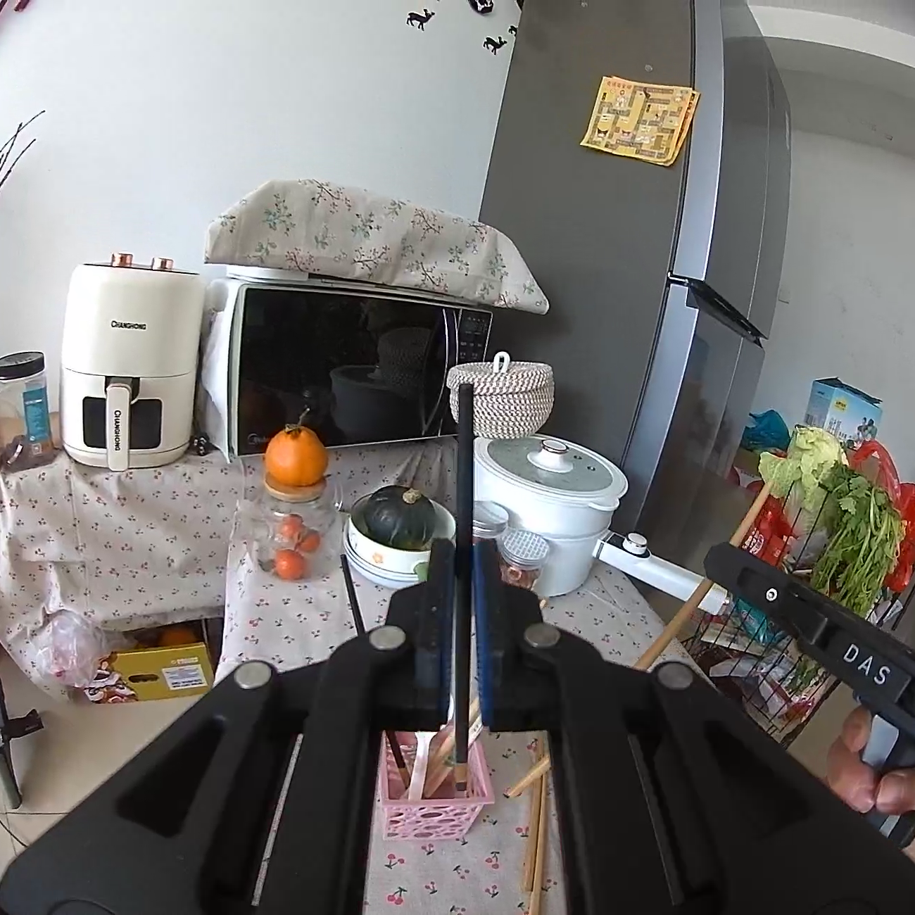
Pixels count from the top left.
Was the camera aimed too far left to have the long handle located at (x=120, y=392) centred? No.
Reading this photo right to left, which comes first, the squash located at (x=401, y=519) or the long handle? The squash.
